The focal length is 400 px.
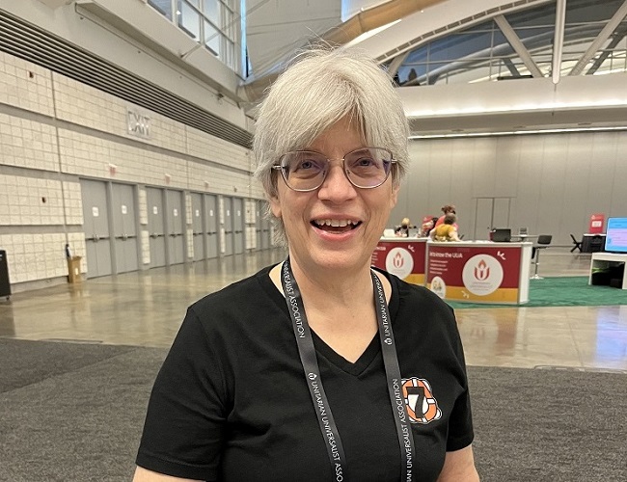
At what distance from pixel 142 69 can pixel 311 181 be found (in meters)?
10.5

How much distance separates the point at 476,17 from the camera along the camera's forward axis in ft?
42.7

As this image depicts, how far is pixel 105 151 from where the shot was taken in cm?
901

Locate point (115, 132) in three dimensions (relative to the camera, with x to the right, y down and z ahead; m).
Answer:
(-4.53, -2.48, 9.25)

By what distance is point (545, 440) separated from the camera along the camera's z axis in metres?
2.27

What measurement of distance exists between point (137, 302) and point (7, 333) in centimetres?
182

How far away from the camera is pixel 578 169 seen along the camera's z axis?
1767 centimetres

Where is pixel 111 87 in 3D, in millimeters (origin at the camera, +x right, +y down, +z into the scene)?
(-4536, -3453, 9078)

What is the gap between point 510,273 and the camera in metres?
6.04

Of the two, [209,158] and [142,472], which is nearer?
[142,472]

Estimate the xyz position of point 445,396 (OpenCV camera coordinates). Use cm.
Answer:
(29, 34, 88)

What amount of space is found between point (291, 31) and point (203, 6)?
107 inches

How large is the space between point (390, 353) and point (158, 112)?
1150cm

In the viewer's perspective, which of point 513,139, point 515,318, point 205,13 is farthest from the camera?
point 513,139

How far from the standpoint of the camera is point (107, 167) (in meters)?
9.09

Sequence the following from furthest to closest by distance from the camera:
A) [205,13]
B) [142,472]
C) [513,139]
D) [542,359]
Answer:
[513,139]
[205,13]
[542,359]
[142,472]

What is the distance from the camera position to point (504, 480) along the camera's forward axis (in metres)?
1.92

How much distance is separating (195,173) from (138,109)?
3026 millimetres

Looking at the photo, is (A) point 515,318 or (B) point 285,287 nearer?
(B) point 285,287

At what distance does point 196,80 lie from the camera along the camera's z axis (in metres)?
12.1

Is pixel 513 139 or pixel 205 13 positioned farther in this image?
pixel 513 139

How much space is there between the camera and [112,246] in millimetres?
9438

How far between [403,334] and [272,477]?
0.39 metres
